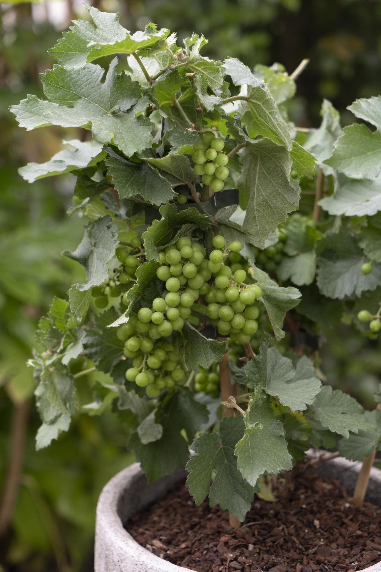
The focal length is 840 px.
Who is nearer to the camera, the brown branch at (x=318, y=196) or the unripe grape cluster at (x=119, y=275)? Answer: unripe grape cluster
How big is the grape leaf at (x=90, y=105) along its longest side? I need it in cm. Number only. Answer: 13.2
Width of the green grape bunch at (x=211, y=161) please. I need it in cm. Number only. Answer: 3.3
